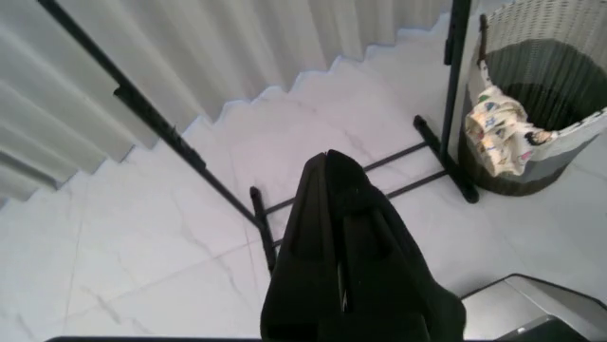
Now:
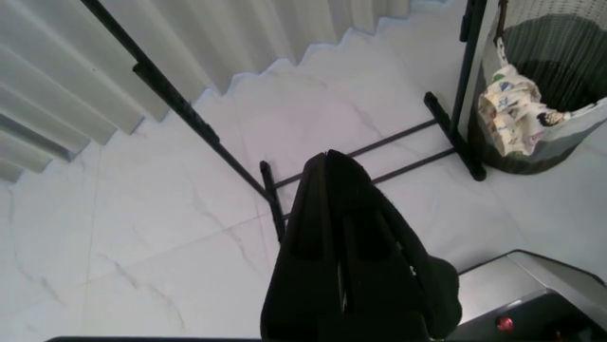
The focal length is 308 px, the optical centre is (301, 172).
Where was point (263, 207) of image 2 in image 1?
[253, 234]
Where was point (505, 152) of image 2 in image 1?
[495, 172]
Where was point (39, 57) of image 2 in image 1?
[28, 86]
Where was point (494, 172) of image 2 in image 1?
[487, 194]
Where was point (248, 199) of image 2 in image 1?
[237, 227]
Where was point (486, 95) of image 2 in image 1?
[472, 115]
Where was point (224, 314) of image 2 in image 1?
out of view
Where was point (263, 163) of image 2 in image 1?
[253, 189]
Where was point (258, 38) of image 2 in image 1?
[249, 66]
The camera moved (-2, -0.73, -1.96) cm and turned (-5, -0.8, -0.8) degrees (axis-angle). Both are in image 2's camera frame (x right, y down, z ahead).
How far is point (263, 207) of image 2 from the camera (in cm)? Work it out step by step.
In image 1: (253, 234)
Lens distortion: small
Corrected for the turn = (253, 234) rotated by (5, 0.8, 0.8) degrees = (257, 206)
Disparity in x = 257 - 263 = -6 px, too small to triangulate
Depth by eye: about 121.7 cm
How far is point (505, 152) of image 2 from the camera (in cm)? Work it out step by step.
In image 1: (495, 172)
Lens distortion: small
Corrected for the turn = (495, 172) rotated by (5, 0.8, 0.8) degrees = (502, 148)
Disparity in y = 148 - 152 = -4 px, too small to triangulate
Depth by eye: about 73.6 cm
